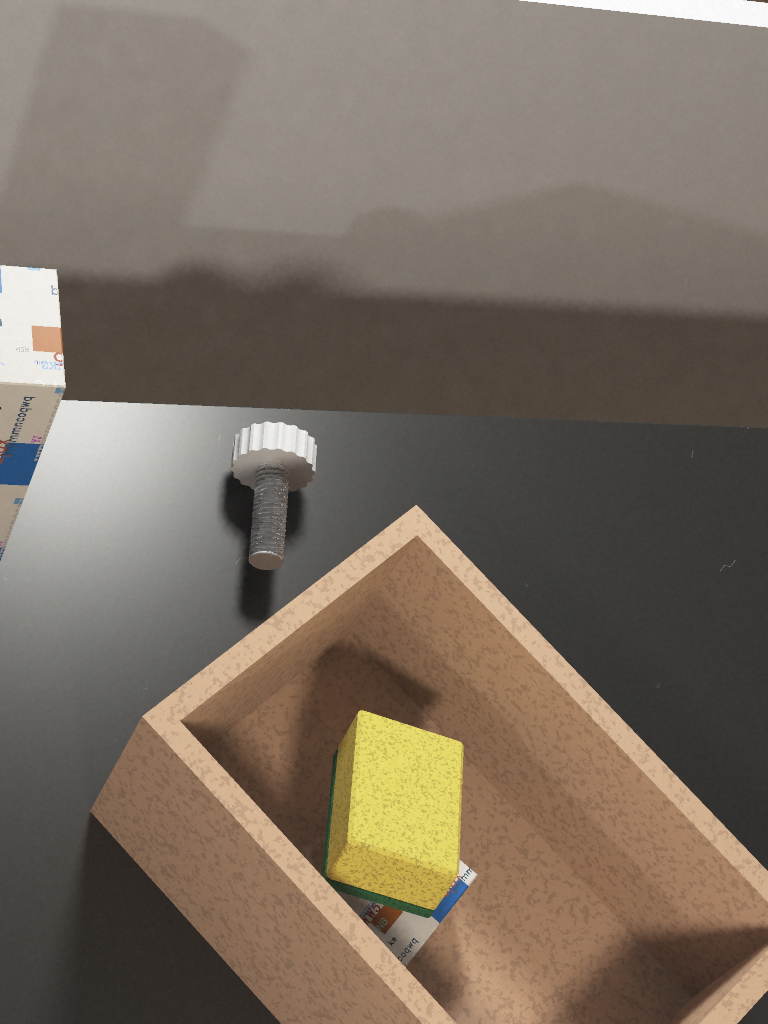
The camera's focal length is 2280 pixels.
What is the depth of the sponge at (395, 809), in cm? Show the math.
True size ≈ 9.6 cm
Edge pixels: (387, 905), (404, 724)
Apparent size = √((404 − 387)² + (905 − 724)²) = 182 px
Depth = focal length × true size / apparent size = 2280 × 9.6 / 182 = 120.3 cm
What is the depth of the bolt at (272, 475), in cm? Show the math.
True size ≈ 8.4 cm
Edge pixels: (266, 569), (276, 423)
Apparent size = √((276 − 266)² + (569 − 423)²) = 146 px
Depth = focal length × true size / apparent size = 2280 × 8.4 / 146 = 131.2 cm
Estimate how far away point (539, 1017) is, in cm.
120.5
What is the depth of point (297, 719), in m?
1.246
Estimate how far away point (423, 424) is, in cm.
137.6
